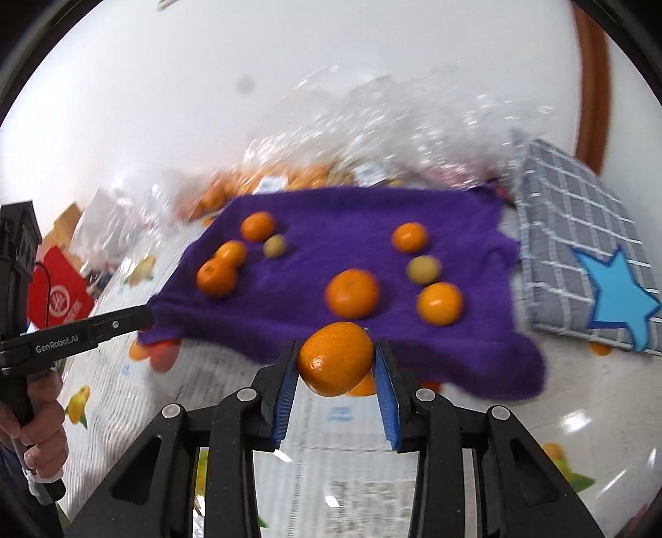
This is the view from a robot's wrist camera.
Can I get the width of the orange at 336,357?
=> 1.4 in.
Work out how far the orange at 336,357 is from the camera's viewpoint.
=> 4.2 in.
